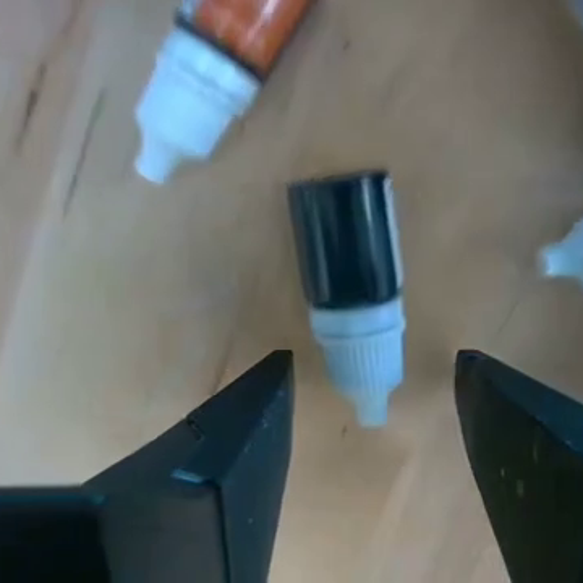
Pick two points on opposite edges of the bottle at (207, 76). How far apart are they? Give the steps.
True span ≈ 1.7 cm
Opposite edges: (161, 49), (250, 102)
Apparent span = √((250 − 161)² + (102 − 49)²) = 104 px
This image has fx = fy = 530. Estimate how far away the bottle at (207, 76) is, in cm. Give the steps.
Depth = focal length × true span ÷ apparent span = 530 × 1.7 ÷ 104 = 8.7 cm
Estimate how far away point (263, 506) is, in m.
0.079
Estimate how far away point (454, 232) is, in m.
0.107
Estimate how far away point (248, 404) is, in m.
0.080
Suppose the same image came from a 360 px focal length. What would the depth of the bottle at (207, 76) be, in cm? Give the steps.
Depth = focal length × true span ÷ apparent span = 360 × 1.7 ÷ 104 = 5.9 cm
